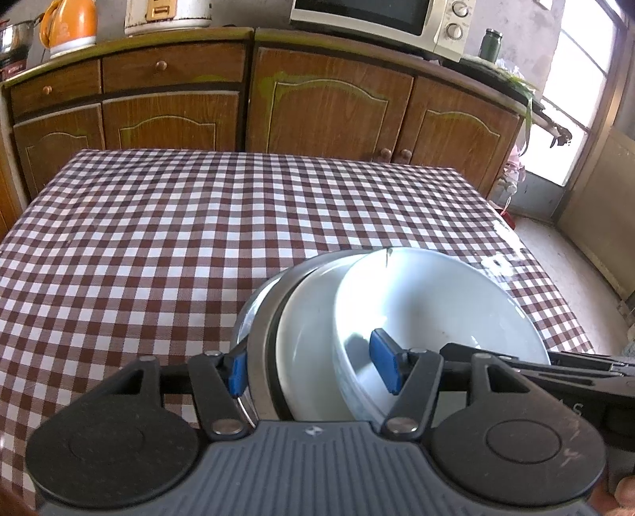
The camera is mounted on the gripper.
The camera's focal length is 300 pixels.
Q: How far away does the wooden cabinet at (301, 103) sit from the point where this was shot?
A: 23.7 inches
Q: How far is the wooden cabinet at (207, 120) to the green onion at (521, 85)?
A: 33.7 inches
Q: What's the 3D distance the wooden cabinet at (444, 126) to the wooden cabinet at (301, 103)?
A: 14.9 inches
